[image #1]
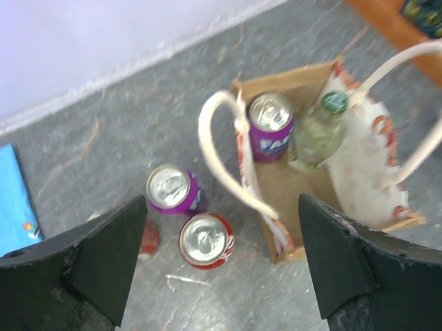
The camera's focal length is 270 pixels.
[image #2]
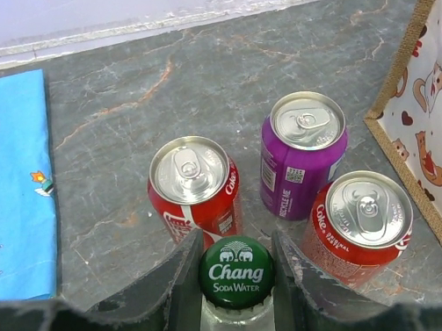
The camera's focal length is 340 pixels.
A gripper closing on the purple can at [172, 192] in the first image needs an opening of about 0.07 metres.
